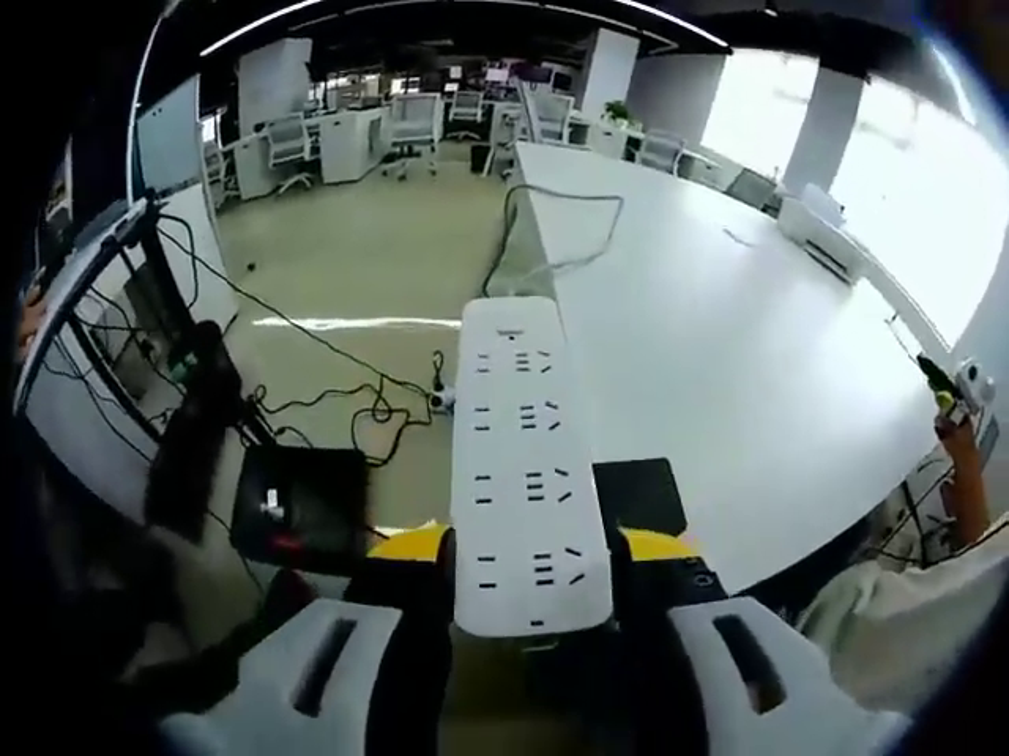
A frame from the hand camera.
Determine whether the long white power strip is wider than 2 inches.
yes
